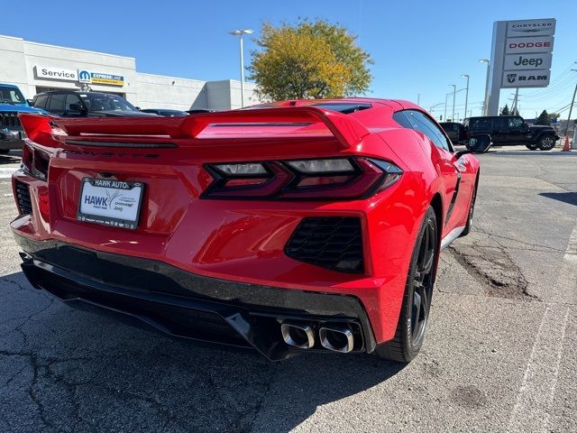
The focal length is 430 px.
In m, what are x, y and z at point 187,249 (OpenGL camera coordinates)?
(-0.39, -0.13, -1.67)

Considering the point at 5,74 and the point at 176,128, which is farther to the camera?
the point at 5,74

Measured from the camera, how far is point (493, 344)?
99.1 inches

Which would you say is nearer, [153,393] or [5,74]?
[153,393]

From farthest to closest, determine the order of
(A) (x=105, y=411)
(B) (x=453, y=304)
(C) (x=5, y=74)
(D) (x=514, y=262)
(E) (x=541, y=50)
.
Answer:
(E) (x=541, y=50), (C) (x=5, y=74), (D) (x=514, y=262), (B) (x=453, y=304), (A) (x=105, y=411)

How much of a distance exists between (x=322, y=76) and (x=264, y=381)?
94.3 feet

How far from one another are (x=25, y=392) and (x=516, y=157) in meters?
19.7

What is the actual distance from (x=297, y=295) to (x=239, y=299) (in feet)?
0.77

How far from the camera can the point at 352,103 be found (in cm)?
282

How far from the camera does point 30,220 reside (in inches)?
89.9

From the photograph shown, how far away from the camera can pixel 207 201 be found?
5.47ft

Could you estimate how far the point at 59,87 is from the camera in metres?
29.9

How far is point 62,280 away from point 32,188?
0.51 meters

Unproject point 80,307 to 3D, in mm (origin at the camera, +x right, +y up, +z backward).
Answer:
(-1036, -452, -2135)

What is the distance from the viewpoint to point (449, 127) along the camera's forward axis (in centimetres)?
2391

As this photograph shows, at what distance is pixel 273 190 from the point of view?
5.24ft

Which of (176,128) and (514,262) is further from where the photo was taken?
(514,262)

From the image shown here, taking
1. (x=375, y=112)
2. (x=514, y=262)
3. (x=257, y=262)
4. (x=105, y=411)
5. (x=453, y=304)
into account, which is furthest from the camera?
(x=514, y=262)

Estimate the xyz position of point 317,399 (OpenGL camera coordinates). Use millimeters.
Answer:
(139, -867, -2033)

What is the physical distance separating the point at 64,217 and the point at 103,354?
2.74 ft

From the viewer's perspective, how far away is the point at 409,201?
1.80 meters

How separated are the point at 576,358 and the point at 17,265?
4.20m

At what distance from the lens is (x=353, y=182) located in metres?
1.56
